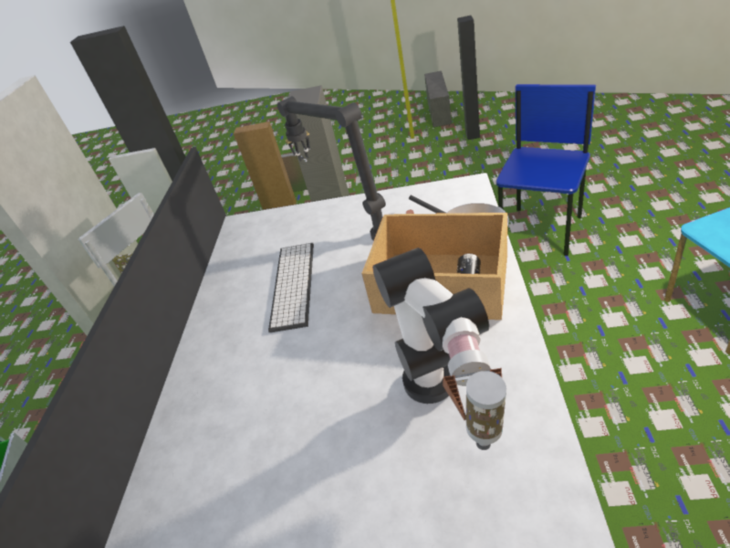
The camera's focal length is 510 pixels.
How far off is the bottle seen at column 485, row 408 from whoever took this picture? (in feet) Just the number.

2.9

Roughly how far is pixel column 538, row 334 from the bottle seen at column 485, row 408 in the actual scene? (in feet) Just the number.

2.0

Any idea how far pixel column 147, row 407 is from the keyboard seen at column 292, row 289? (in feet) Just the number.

1.9

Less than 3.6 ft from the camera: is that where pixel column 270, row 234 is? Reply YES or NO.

NO

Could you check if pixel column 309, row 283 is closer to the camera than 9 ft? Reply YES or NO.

YES

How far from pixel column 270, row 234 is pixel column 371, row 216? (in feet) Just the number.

1.5

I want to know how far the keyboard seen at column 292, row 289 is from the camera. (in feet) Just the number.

5.8

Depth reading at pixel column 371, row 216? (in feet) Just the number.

6.1

